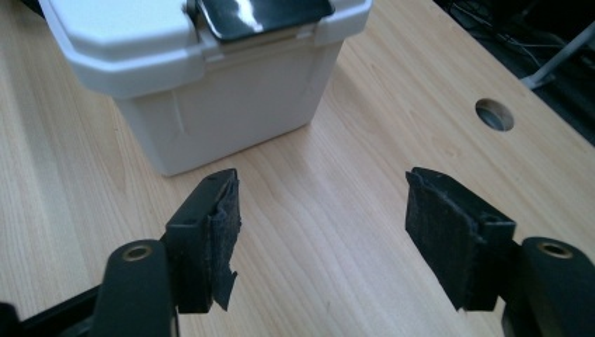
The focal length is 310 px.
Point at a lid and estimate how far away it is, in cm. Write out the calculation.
Position in the image: (240, 18)
Edges: (206, 21), (319, 21)
Apparent span = 319 - 206 = 113 px
Real span: about 5.3 cm
Distance from the camera = focal length * real span / apparent span = 310 * 5.3 / 113 = 14.5 cm
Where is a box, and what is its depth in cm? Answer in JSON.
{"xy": [211, 94], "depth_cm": 19.4}
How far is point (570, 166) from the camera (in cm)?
34.2
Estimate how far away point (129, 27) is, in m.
0.13
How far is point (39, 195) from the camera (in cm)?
23.3
